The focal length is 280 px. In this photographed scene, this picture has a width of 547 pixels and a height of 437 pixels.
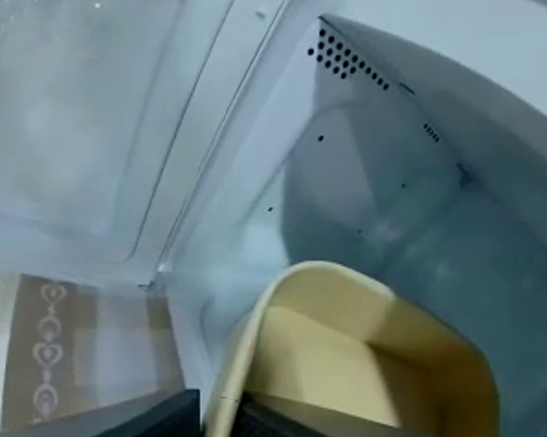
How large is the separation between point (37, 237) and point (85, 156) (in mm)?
66

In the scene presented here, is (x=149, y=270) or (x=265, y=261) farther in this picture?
(x=265, y=261)

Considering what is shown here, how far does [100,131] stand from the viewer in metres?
0.119

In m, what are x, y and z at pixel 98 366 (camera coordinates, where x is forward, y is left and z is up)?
(0.149, 0.117, -0.100)

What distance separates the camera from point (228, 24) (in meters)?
0.108

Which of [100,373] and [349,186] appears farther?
[349,186]

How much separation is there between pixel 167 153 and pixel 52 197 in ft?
0.238

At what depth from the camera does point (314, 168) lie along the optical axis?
214 mm

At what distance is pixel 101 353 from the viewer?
156 mm

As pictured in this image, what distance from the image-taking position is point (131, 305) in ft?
0.628

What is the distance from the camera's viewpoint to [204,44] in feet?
0.366

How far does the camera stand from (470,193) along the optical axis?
0.942 feet

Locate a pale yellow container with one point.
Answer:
(373, 351)

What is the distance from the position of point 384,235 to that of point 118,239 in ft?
0.915

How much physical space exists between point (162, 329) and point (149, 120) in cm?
15.4

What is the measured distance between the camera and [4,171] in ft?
0.348

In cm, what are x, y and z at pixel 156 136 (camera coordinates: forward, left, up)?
(13.2, 5.8, 4.3)

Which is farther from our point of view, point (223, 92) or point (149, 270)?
point (149, 270)
